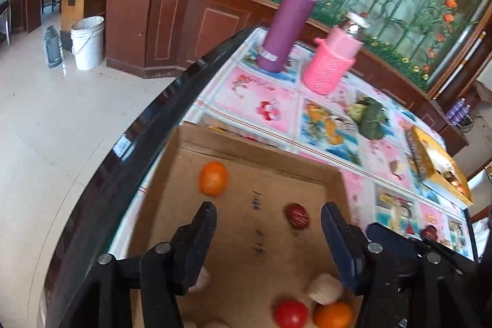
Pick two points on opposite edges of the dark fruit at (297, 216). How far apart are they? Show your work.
Real span ≈ 3.2 cm
Opposite edges: (289, 204), (305, 228)
Span in the image = √((305 − 289)² + (228 − 204)²) = 29 px
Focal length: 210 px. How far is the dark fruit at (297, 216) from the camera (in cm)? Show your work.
Distance = focal length × real span / span in the image = 210 × 3.2 / 29 = 23.2 cm
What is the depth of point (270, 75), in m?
0.416
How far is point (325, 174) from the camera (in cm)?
26.1
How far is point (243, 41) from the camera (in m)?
0.452
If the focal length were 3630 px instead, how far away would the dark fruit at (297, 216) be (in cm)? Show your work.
Distance = focal length × real span / span in the image = 3630 × 3.2 / 29 = 400.6 cm
